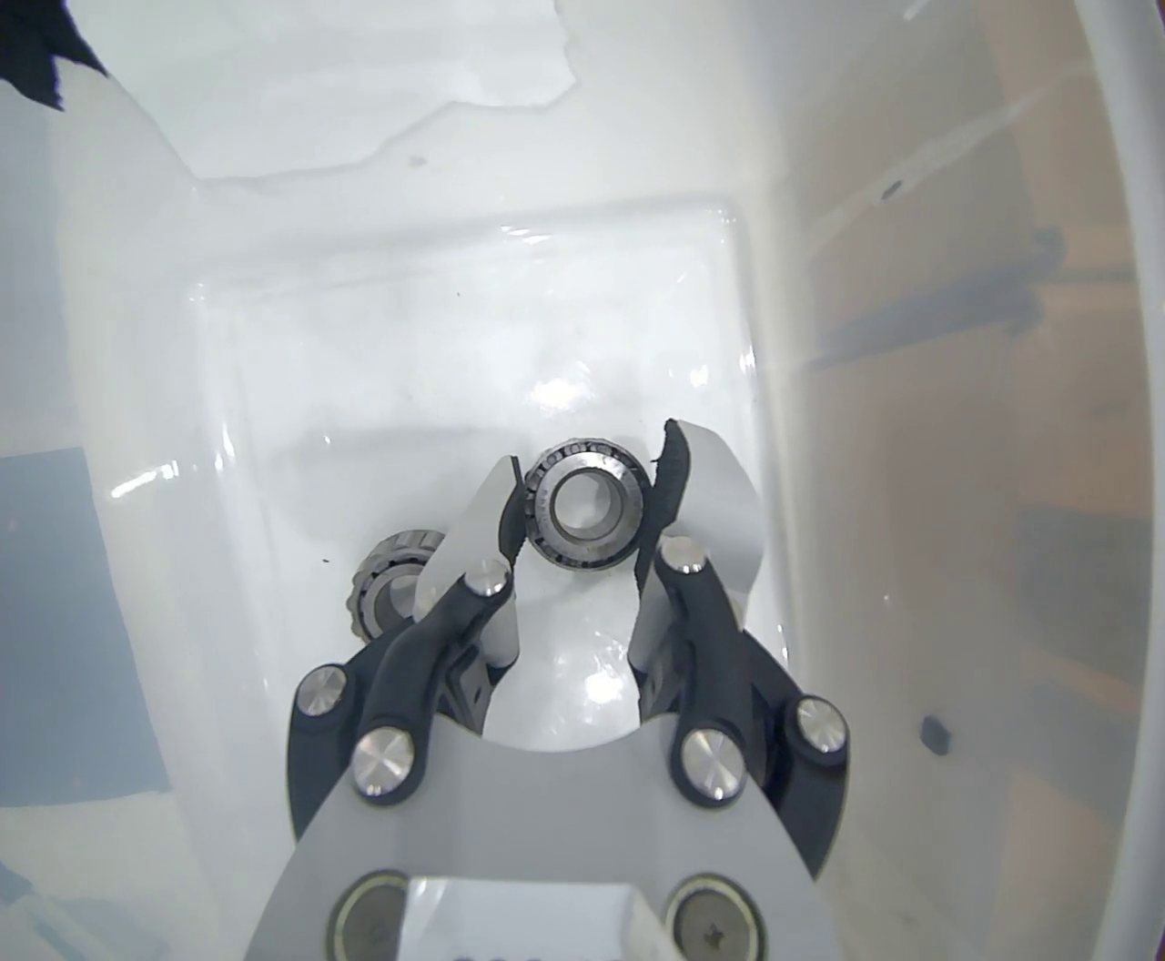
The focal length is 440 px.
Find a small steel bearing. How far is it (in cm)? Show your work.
Location: (580, 519)
Edges: (587, 439), (587, 569)
Apparent span = 569 - 439 = 130 px
True span ≈ 3.5 cm
Distance from the camera = focal length * true span / apparent span = 440 * 3.5 / 130 = 11.8 cm
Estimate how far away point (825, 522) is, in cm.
12.8
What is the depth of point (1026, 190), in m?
0.061
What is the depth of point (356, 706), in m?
0.069
